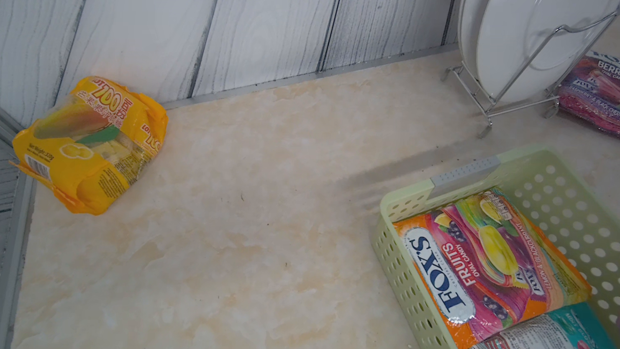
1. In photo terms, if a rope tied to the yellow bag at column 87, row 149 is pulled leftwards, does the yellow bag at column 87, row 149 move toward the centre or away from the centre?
Away from the centre
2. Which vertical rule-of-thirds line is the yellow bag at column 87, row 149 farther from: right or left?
Right
